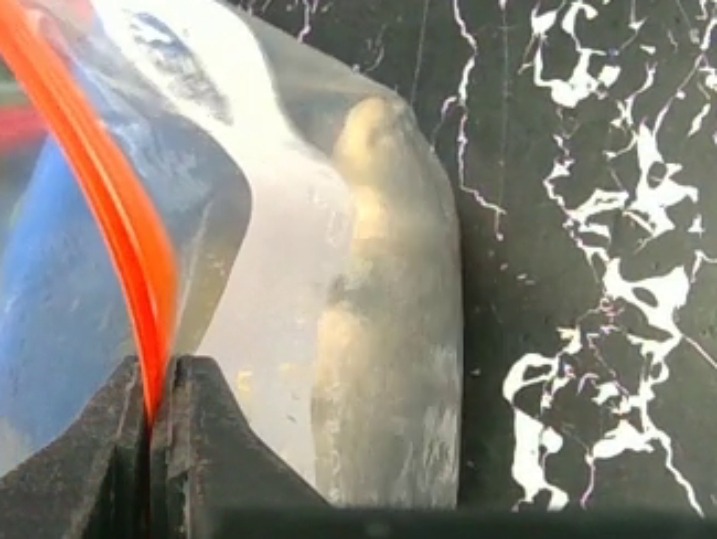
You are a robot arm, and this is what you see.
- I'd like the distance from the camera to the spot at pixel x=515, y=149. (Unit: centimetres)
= 37.4
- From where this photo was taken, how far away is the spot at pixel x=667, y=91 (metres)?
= 0.353
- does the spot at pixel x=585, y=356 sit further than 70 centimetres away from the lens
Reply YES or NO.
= NO
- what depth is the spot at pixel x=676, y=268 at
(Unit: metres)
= 0.343
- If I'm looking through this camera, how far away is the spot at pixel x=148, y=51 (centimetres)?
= 16.9
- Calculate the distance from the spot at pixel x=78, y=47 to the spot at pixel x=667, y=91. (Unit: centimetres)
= 25.3
